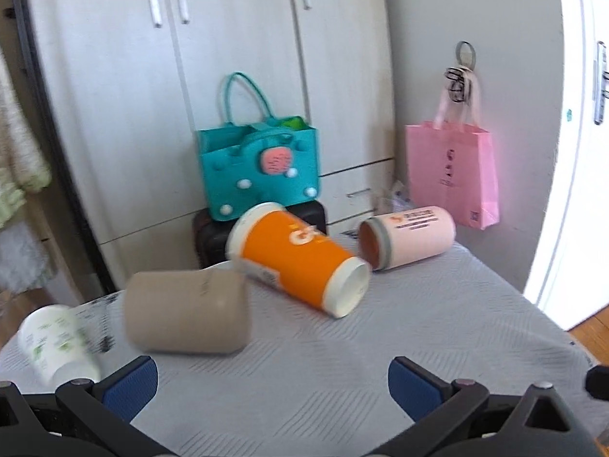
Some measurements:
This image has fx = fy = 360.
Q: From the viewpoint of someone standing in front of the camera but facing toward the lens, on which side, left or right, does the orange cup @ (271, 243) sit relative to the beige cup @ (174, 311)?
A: left
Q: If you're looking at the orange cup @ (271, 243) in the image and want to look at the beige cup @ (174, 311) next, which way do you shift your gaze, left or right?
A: left
